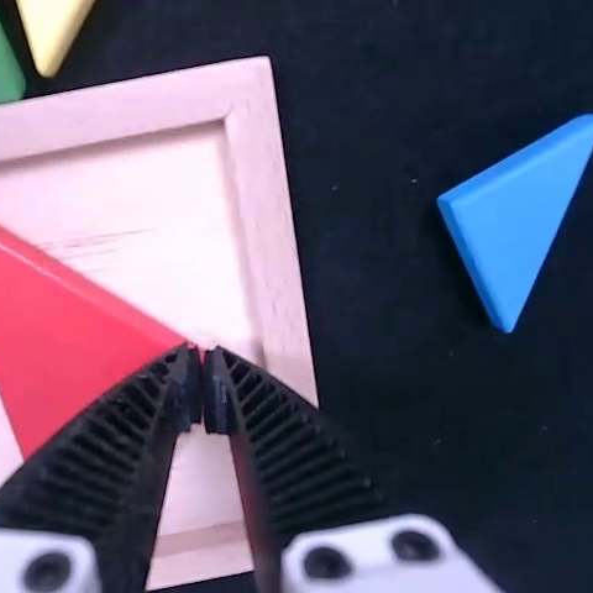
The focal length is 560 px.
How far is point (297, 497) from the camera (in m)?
0.089
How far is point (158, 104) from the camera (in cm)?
11.4
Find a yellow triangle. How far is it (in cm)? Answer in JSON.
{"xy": [56, 25], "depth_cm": 10.6}
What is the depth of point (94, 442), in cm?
9.7
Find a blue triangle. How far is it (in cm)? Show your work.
Pixel: (518, 215)
Endpoints: (463, 183), (560, 226)
Size in pixels = sqrt((560 - 463)^2 + (226 - 183)^2) = 106 px
Real size ≈ 2.4 cm
Depth = focal length * real size / size in pixels = 560 * 2.4 / 106 = 12.7 cm
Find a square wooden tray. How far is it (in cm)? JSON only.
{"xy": [258, 187], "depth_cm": 12.1}
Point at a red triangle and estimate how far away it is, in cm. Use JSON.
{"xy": [42, 321], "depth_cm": 13.2}
